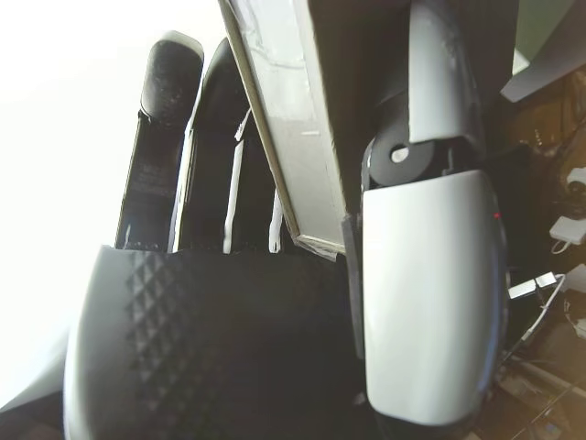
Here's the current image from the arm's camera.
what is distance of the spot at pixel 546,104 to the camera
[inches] approximately 38.7 in
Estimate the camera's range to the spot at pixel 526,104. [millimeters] approximately 1056 mm
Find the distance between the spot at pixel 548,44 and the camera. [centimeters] approximately 54.1 cm
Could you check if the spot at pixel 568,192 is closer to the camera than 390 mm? nope
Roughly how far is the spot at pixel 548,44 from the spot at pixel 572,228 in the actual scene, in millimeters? approximately 528 mm
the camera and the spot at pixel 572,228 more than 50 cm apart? yep
